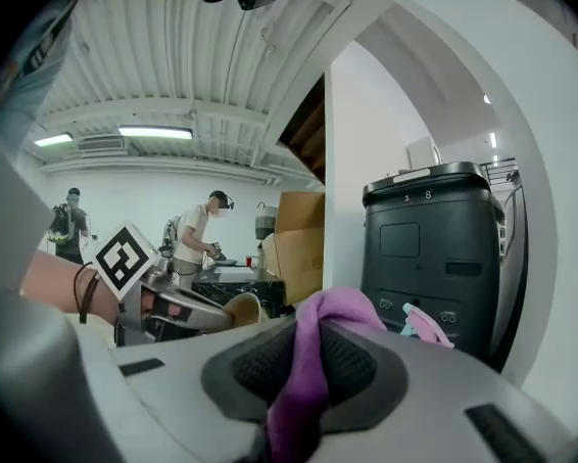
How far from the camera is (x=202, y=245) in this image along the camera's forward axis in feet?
4.682

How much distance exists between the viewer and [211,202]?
1.605 meters

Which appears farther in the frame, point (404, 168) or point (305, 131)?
point (305, 131)

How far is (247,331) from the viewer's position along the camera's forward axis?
0.252 feet

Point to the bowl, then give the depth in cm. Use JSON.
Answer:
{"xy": [246, 308], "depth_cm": 19.3}

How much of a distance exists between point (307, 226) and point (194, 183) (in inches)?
122.61

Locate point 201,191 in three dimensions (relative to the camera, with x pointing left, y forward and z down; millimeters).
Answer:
(1865, 3090, -858)

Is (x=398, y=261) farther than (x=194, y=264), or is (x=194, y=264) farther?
(x=194, y=264)

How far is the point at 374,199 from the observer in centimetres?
59.7

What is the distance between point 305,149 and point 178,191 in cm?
266.7

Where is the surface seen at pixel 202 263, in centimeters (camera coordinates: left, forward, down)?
(89.1, 148.0, 31.2)

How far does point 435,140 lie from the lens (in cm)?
242.8

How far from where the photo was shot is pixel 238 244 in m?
3.273

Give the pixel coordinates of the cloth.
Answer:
[309,369]

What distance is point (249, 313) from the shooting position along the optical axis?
0.622 ft

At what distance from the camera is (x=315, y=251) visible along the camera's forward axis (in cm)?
100.4

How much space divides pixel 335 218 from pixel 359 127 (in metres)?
0.798

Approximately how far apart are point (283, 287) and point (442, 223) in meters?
0.833

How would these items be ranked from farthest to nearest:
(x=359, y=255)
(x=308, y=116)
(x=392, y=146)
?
1. (x=308, y=116)
2. (x=392, y=146)
3. (x=359, y=255)
